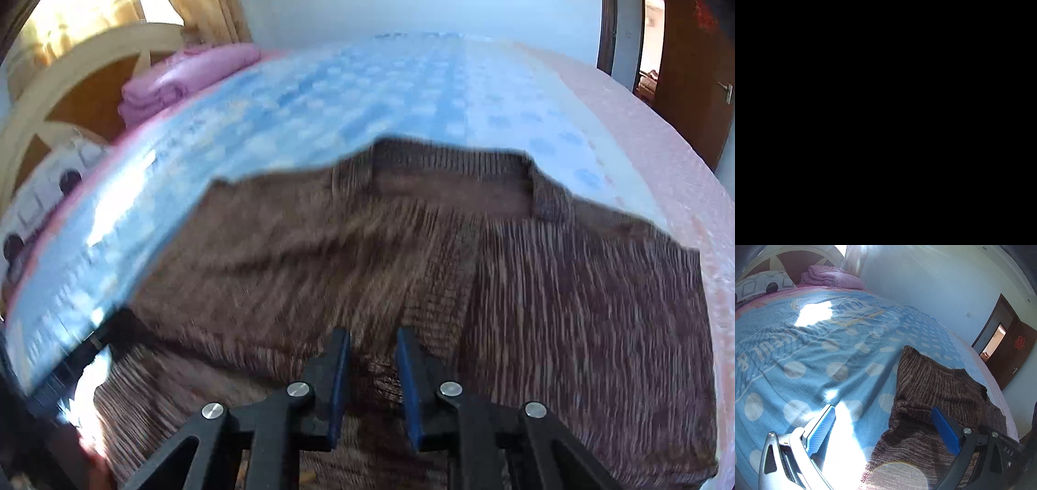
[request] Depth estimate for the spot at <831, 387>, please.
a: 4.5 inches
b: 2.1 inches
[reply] a
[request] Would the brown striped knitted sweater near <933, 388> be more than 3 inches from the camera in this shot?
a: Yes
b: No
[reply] a
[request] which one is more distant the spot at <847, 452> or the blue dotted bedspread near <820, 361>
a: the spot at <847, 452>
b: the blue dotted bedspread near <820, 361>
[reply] b
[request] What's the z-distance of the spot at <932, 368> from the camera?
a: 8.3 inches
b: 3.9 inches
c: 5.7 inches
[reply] a
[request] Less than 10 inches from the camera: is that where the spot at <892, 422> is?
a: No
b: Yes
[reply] b
